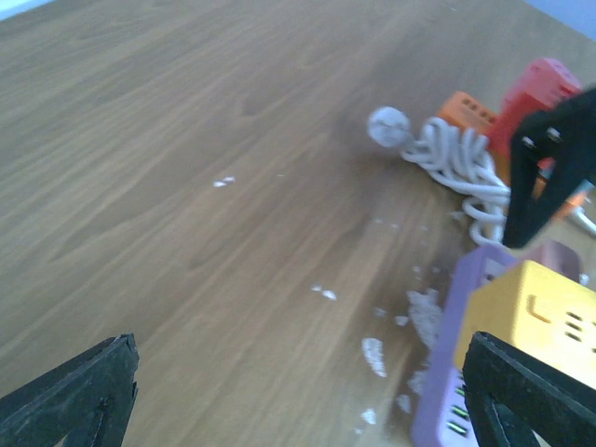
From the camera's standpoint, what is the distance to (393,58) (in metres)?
0.442

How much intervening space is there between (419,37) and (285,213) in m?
0.348

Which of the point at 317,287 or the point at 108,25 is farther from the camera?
the point at 108,25

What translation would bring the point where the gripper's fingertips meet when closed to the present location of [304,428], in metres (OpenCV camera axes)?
(0.004, 0.090, 0.129)

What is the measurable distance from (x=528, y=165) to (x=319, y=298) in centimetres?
16.1

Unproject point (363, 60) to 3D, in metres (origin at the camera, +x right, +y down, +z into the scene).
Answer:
(0.078, -0.195, 0.425)

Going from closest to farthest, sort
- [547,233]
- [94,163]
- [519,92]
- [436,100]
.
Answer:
[94,163] < [519,92] < [547,233] < [436,100]

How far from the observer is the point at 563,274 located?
236 millimetres

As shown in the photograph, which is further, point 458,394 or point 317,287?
point 317,287

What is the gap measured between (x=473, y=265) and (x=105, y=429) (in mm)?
271

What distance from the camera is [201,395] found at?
0.220 meters

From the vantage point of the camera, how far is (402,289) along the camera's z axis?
0.945ft

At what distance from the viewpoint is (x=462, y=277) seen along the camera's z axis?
28.7cm

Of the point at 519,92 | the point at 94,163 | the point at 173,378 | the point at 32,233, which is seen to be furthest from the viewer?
the point at 519,92

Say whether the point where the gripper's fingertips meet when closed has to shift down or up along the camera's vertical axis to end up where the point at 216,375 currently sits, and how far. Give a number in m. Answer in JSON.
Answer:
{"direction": "down", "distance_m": 0.059}

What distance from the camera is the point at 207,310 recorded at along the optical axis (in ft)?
0.806

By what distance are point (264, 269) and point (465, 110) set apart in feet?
0.872

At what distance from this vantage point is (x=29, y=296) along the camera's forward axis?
225 millimetres

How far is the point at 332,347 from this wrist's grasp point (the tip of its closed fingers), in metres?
0.167

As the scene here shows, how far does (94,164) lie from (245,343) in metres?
0.179

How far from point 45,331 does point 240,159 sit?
0.186m

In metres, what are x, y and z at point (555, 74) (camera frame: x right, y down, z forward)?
(0.234, -0.139, 0.327)

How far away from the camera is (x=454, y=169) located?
33.7 centimetres

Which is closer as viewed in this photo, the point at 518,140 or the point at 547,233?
the point at 518,140

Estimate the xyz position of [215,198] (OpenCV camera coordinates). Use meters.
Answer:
(-0.064, -0.023, 0.290)

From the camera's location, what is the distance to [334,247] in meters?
0.293

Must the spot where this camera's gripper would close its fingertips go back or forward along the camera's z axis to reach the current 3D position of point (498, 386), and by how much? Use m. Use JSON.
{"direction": "back", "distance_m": 0.019}
